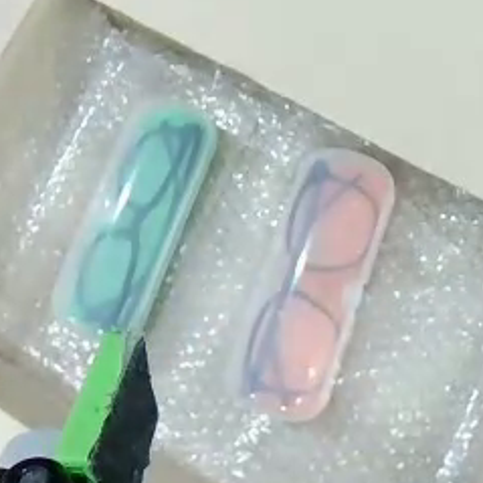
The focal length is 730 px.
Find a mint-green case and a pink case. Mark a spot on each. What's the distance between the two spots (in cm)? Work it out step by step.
Mint-green case: at (134, 217), depth ~ 44.8 cm
Pink case: at (320, 281), depth ~ 44.7 cm
Gap across the image ~ 12.4 cm
Depth gap = 44.8 - 44.7 = 0.1 cm
Straight-line distance = sqrt(gap across the image**2 + depth gap**2) = sqrt(12.4**2 + 0.1**2) = 12.4 cm
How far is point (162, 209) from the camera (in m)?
0.444
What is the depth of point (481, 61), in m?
0.379
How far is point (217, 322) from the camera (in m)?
0.447
